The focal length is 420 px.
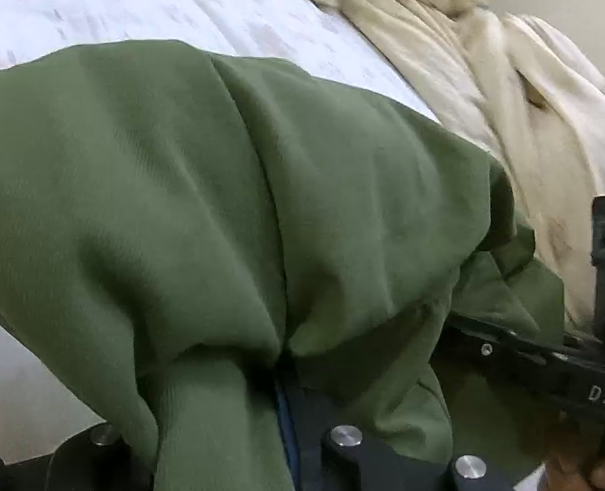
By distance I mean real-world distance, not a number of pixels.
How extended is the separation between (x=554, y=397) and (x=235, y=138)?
0.153 meters

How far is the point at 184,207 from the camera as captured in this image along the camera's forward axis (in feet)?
0.244

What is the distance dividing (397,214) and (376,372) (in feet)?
0.137

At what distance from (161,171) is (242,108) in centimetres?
2.9

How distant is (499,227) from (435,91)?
60.4 centimetres

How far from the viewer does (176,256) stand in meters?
0.070

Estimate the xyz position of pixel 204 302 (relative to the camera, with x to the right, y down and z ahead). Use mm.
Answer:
(-18, 10, 73)

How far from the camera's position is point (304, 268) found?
0.089 meters

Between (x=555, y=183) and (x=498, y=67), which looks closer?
(x=555, y=183)

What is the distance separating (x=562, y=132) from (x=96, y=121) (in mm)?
731

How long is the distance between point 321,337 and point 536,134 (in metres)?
0.715

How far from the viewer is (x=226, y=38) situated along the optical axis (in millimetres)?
414

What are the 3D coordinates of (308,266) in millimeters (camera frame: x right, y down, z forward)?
(1, 4, 89)

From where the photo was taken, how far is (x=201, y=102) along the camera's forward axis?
0.086 meters

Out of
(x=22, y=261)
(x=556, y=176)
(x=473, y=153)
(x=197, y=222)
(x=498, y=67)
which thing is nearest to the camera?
(x=22, y=261)

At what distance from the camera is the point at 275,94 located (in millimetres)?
99

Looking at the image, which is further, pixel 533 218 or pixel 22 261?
pixel 533 218

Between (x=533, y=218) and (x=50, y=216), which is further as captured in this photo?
(x=533, y=218)

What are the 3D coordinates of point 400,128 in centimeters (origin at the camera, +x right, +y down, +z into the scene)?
(3.1, -3.6, 12.2)

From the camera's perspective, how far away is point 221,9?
45.0 cm

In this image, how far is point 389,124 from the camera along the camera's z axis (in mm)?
119

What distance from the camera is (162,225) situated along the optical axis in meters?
0.070

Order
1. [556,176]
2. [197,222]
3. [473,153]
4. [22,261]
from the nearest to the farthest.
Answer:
[22,261], [197,222], [473,153], [556,176]
